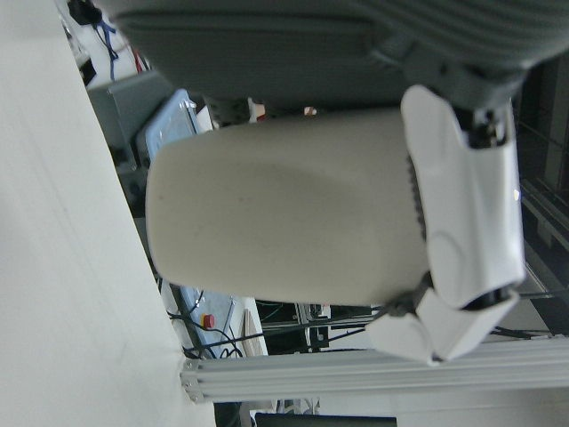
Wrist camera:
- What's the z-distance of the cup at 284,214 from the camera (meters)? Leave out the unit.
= 0.112
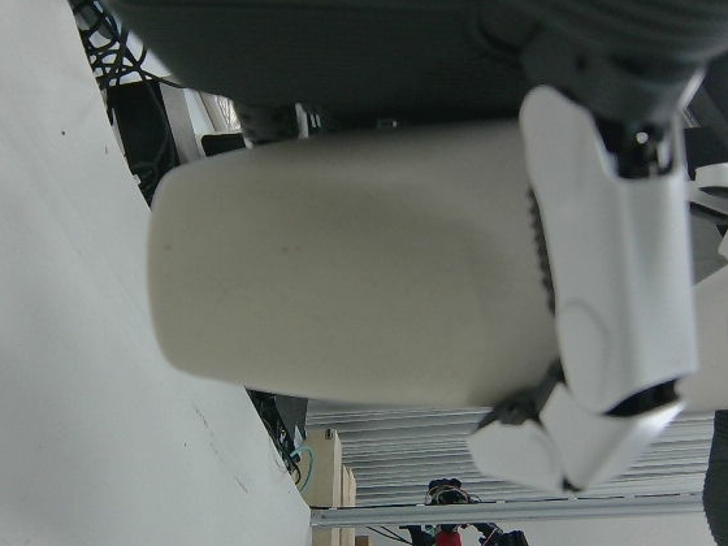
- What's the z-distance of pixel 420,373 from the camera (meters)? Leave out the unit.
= 0.109
